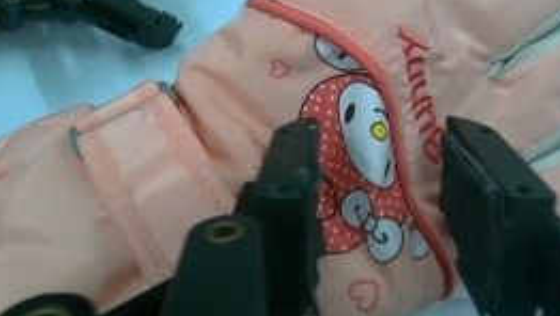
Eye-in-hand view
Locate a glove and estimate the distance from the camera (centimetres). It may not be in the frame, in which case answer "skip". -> (x=360, y=120), 12 cm
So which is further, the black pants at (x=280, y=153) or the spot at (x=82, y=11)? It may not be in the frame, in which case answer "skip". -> skip
